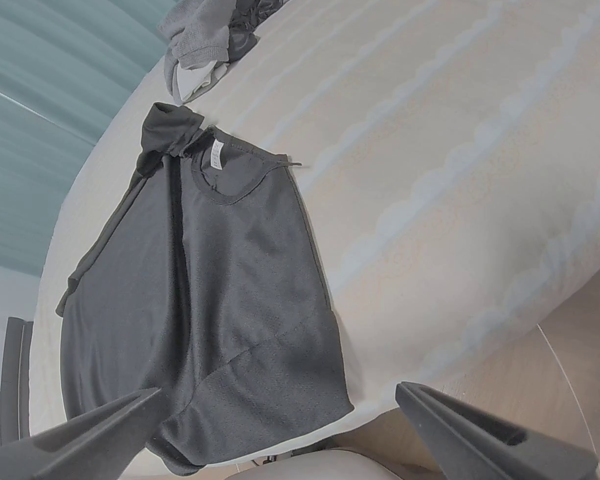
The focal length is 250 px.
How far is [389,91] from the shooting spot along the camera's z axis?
18.4cm

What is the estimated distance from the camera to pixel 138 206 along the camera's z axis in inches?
13.72

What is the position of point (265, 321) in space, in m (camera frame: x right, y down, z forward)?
(-0.022, 0.053, 0.159)

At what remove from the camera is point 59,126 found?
109.9 cm

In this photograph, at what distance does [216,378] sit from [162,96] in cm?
67.4

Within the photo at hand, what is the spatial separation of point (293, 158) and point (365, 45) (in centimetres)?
14.8

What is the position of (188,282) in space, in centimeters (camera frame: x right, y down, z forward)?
(-10.6, 3.9, 22.3)

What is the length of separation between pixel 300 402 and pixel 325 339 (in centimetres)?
4.0

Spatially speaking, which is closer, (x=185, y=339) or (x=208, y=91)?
(x=185, y=339)

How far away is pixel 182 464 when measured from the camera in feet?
0.431

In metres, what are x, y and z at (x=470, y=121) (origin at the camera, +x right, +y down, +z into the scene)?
(0.111, -0.077, 0.142)

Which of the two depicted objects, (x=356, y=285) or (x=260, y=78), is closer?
(x=356, y=285)

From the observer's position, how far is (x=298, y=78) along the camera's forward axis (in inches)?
9.93

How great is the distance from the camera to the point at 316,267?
0.155m

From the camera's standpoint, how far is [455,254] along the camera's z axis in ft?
0.404

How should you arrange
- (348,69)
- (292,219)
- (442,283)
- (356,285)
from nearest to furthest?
(442,283), (356,285), (292,219), (348,69)

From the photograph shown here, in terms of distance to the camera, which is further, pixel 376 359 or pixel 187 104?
pixel 187 104

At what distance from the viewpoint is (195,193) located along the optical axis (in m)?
0.266

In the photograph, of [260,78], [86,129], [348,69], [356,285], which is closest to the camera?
[356,285]

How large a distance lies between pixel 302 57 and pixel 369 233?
24.2 cm

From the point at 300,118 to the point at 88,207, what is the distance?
70.9cm

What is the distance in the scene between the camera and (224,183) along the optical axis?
9.86 inches

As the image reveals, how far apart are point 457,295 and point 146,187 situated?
414 mm
